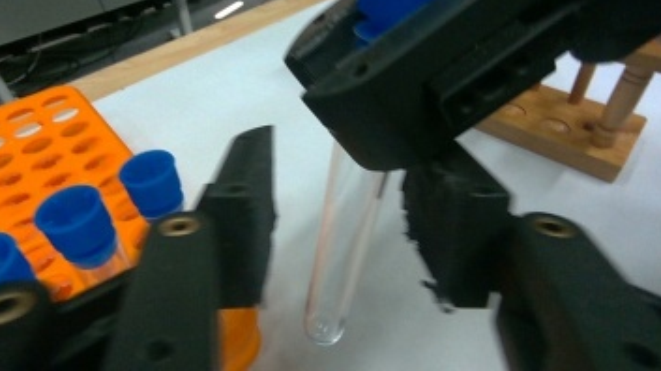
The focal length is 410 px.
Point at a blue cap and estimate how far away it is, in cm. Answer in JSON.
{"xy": [146, 175], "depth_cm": 12.3}
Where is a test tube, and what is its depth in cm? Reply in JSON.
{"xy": [73, 216], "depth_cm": 10.6}
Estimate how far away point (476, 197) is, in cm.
6.9
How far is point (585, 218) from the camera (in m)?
0.241
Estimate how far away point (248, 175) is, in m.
0.081
